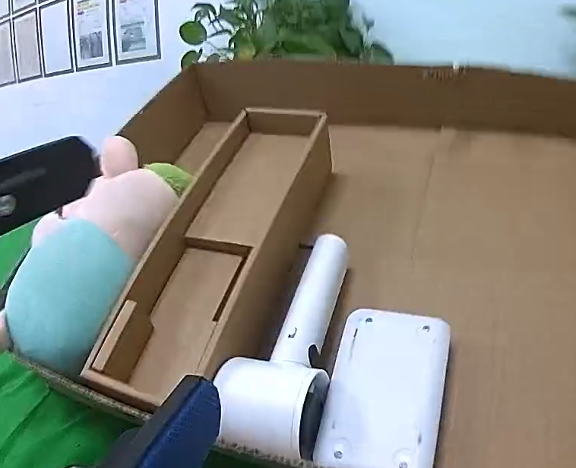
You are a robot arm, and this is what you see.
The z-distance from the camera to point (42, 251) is 28.0 cm.
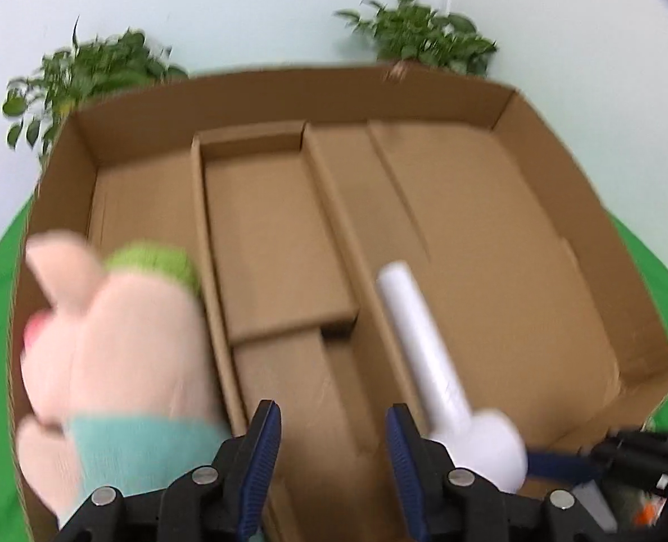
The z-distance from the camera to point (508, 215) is 28.7 cm.
